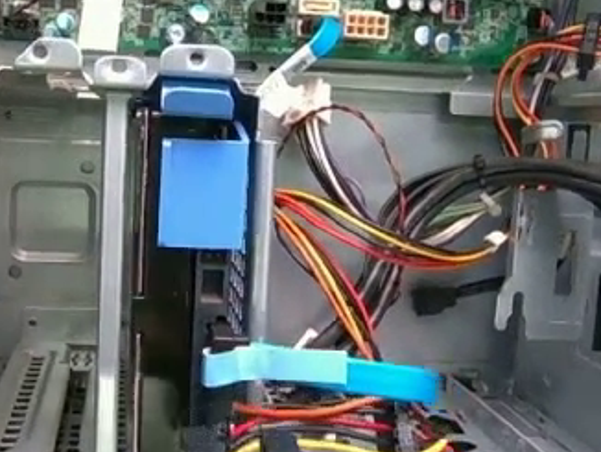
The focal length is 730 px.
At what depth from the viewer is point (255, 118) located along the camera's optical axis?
0.184m

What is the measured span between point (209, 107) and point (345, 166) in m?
0.179

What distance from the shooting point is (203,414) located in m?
0.186

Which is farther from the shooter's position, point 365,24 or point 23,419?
point 365,24

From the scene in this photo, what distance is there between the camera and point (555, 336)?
31.5cm

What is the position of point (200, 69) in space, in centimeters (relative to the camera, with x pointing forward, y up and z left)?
(16.6, 3.6, 2.3)

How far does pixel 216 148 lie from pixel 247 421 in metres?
0.072

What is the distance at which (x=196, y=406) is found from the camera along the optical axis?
0.185 m

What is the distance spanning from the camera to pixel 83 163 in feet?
1.029

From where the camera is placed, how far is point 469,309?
0.369m

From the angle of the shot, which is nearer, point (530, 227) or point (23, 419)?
point (23, 419)

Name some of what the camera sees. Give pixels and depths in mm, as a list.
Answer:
- disk (201,194): 173 mm

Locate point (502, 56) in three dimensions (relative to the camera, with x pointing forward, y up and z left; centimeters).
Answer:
(33.9, 7.6, -8.9)

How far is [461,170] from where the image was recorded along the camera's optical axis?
30.2cm

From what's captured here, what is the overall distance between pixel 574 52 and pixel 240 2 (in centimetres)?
14.6

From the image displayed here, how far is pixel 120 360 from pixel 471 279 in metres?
0.222

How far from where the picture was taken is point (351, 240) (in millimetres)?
288

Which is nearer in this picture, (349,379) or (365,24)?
(349,379)
